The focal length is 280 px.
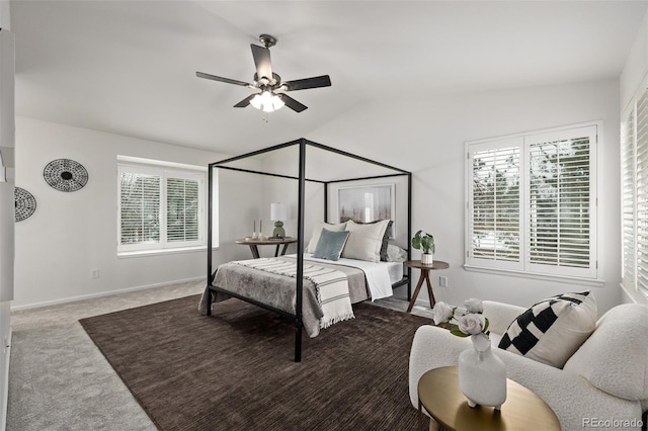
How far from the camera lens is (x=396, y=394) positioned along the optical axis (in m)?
1.93

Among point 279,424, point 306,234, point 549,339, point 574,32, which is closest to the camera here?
point 549,339

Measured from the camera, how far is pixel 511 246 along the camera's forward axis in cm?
327

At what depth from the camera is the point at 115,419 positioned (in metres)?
1.69

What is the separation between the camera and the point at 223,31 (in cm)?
272

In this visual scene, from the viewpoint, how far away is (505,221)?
130 inches

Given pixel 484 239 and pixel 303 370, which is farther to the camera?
pixel 484 239

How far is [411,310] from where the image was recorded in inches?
141

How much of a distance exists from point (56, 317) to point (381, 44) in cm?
471

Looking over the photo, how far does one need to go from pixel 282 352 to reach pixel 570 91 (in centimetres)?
387

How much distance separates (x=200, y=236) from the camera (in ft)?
18.3

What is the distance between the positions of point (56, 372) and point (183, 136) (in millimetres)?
3498

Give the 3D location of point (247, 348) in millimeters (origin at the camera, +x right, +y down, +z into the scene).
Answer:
(-699, 1218, 2592)

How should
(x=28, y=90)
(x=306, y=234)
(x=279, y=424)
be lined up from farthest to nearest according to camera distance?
1. (x=306, y=234)
2. (x=28, y=90)
3. (x=279, y=424)

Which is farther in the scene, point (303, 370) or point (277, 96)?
point (277, 96)

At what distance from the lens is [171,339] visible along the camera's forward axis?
277 centimetres

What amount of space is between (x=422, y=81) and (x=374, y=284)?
8.18ft

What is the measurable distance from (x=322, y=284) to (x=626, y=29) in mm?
3006

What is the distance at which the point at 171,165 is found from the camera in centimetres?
505

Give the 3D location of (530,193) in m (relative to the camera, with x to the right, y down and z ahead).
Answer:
(2.27, -0.24, 3.12)

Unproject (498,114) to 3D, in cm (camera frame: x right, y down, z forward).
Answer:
(208, -120, 338)

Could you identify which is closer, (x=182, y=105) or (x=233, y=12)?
(x=233, y=12)

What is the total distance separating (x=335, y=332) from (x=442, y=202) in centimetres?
219
